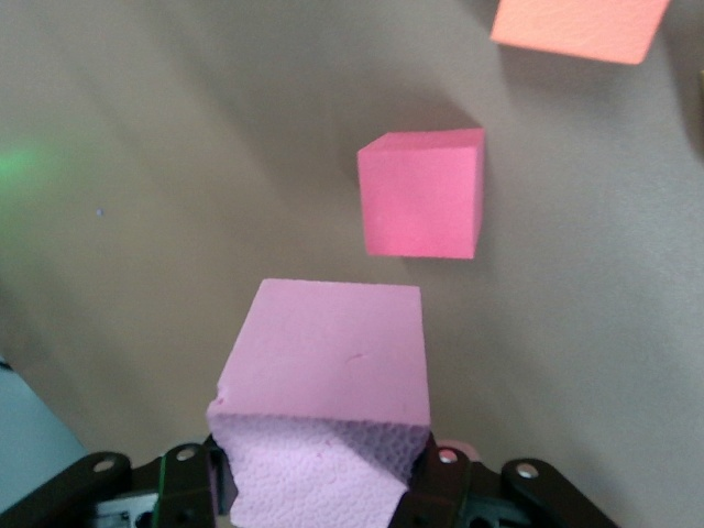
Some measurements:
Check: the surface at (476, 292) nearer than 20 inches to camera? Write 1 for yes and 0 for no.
1

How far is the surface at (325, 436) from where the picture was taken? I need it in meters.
0.111 meters

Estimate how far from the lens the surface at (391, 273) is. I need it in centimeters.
31.5 centimeters

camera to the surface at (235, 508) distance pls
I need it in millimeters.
128 millimeters

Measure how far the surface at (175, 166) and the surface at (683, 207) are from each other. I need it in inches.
13.4 inches

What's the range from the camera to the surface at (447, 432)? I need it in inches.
14.4 inches

